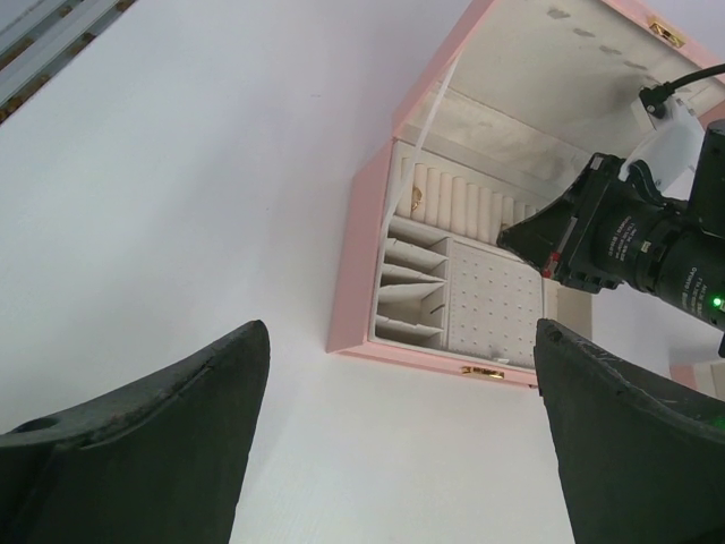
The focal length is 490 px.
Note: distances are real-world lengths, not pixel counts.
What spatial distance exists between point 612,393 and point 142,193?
0.38 metres

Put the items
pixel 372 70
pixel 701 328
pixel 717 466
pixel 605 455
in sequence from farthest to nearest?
pixel 701 328
pixel 372 70
pixel 605 455
pixel 717 466

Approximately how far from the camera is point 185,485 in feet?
0.32

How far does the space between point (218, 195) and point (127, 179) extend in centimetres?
6.6

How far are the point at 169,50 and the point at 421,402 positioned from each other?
14.79 inches

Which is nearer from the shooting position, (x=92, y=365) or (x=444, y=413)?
(x=92, y=365)

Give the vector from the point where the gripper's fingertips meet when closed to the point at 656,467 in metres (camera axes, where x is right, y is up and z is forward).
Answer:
(0.035, -0.013, -0.076)

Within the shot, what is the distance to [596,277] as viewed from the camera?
356 mm

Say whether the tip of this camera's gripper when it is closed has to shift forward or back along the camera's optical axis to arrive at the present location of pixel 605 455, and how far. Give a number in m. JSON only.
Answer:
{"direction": "back", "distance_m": 0.056}

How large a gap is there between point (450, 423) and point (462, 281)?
0.471 feet

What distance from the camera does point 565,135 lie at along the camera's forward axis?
40.4 cm

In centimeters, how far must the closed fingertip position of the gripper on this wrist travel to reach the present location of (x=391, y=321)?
21.4

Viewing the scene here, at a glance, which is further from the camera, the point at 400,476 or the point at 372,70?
the point at 372,70

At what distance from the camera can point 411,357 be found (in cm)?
38.2

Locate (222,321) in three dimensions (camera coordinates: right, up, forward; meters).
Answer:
(-0.108, -0.039, 0.391)

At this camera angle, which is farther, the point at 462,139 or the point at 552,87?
the point at 462,139

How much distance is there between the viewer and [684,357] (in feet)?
2.01

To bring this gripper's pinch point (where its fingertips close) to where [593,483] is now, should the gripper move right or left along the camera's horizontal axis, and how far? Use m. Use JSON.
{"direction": "right", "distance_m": 0.037}

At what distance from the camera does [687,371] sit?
583 mm

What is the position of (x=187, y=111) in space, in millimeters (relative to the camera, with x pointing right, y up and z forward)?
(-144, 133, 418)

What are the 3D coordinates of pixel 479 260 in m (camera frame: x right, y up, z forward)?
(0.101, 0.010, 0.412)

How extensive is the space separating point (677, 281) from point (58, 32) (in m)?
0.48

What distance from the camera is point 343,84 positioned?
488 millimetres

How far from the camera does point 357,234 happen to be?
16.31 inches

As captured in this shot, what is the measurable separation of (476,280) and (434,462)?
0.17 meters

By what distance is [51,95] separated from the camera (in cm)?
37.9

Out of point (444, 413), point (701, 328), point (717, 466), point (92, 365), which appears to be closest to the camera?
point (717, 466)
